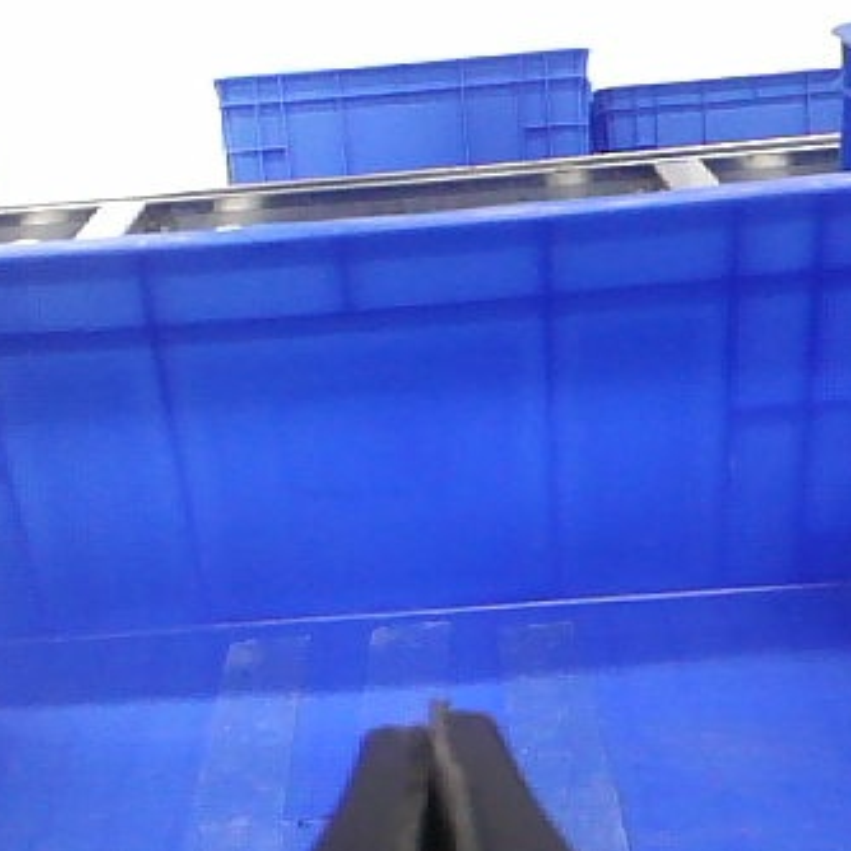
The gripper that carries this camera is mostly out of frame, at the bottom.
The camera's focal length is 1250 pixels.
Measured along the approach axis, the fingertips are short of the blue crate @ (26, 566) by 13.5 inches.
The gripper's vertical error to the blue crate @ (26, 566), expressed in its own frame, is 5.3 inches down.
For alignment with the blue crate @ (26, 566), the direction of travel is left.
